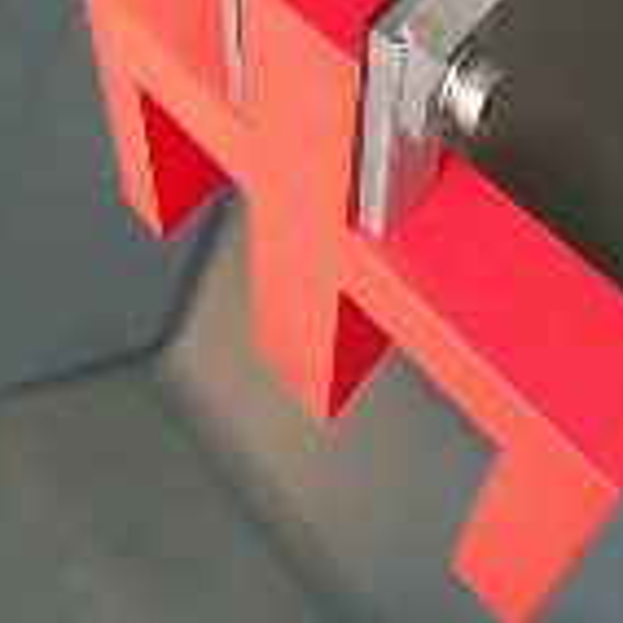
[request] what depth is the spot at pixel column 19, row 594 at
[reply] It's 46.9 cm away.
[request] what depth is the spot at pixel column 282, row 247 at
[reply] It's 16.6 cm away.
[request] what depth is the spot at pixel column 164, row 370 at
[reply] It's 53.9 cm away.
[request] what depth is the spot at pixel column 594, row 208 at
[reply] It's 38.5 cm away.
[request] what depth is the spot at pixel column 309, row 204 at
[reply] It's 14.9 cm away.
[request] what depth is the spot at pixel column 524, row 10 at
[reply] It's 40.2 cm away.
